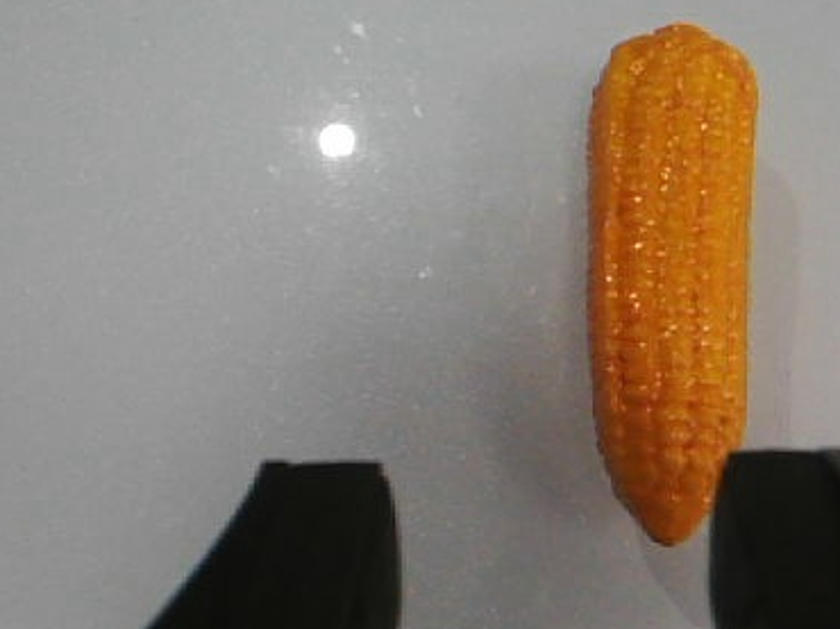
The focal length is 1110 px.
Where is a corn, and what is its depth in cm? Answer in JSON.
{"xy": [670, 126], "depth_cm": 28.2}
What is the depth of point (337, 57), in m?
0.356
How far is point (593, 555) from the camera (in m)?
0.286
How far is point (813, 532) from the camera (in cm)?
10.1
